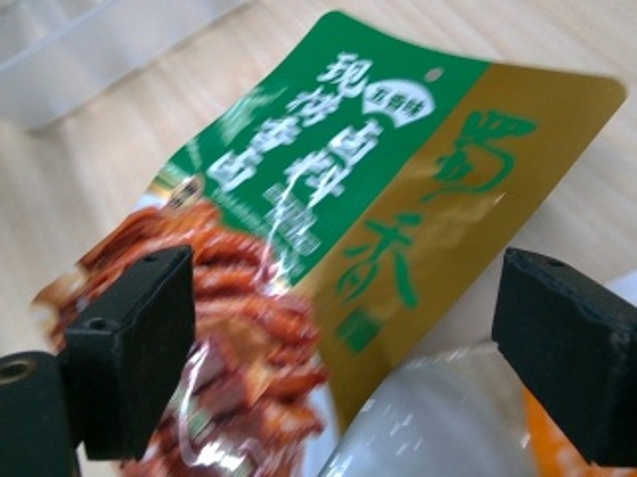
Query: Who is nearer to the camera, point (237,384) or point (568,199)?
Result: point (237,384)
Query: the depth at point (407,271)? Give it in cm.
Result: 15.8 centimeters
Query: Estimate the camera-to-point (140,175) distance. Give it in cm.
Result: 23.4 centimeters
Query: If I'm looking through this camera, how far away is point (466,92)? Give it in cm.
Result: 19.1 centimeters
